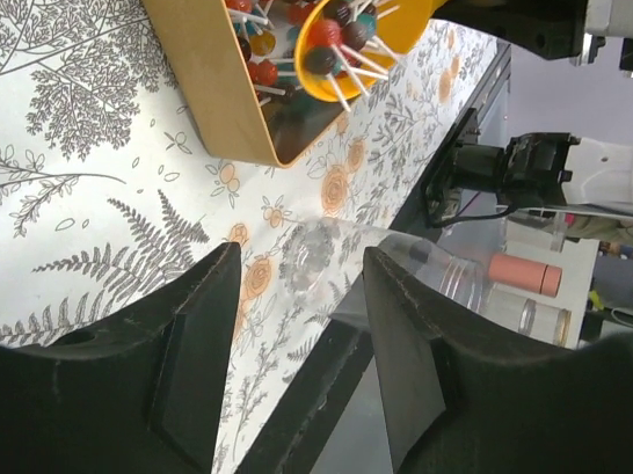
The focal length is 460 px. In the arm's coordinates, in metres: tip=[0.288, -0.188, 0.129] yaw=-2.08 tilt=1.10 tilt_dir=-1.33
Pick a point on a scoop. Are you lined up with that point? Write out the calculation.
Scoop: pixel (400, 28)
Where the gripper would land if lowered straight down: (105, 206)
Error right in the image: about 0.158 m
Error up in the image: about 0.092 m
Image right, in the arm's axes = (cos(yaw), sin(yaw)) = (cos(-2.08), sin(-2.08)) = (-0.487, -0.873)
Image up, in the arm's axes = (-sin(yaw), cos(yaw)) = (0.873, -0.487)
Move = error right * image right + error up * image up = 0.158 * (-0.487, -0.873) + 0.092 * (0.873, -0.487) = (0.003, -0.183) m
New position = tip + move = (0.288, -0.188) + (0.003, -0.183) = (0.291, -0.371) m
Distance to move = sqrt(0.003^2 + (-0.183)^2) = 0.183 m
Lined up (within 0.02 m)? 0.183 >= 0.02, so no
